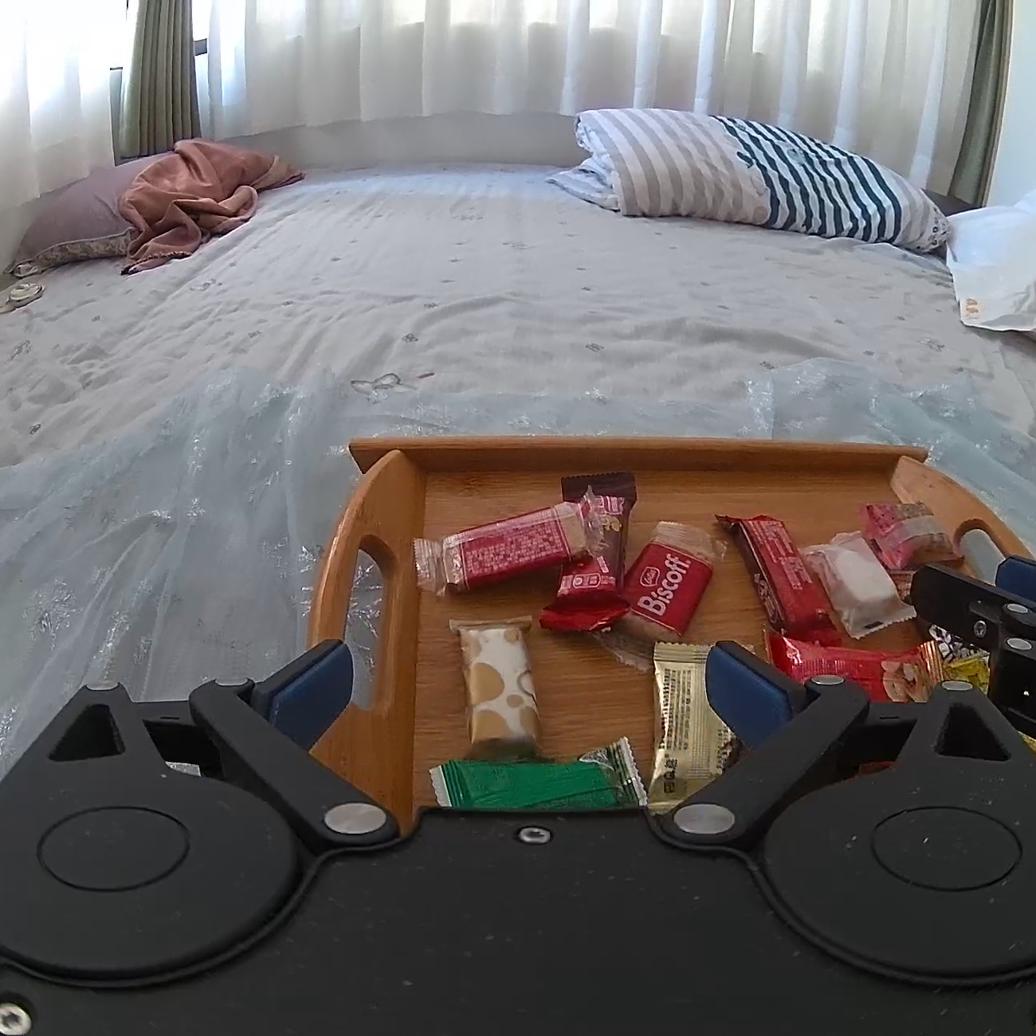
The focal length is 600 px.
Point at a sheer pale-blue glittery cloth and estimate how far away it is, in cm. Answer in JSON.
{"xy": [100, 511], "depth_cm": 27.2}
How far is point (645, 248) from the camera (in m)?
0.786
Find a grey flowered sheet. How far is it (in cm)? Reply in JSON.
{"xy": [458, 304], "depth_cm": 53.8}
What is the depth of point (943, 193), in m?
1.352
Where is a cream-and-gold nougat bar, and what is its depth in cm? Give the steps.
Position in the image: (498, 690)
Edges: (467, 691), (533, 685)
Span in the image = √((533 - 467)² + (691 - 685)²) = 66 px
Actual span ≈ 2.4 cm
Depth = focal length · actual span / span in the image = 600 · 2.4 / 66 = 21.8 cm
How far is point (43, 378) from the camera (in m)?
0.418
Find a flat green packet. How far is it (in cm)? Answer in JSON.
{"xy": [538, 786], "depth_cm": 17.0}
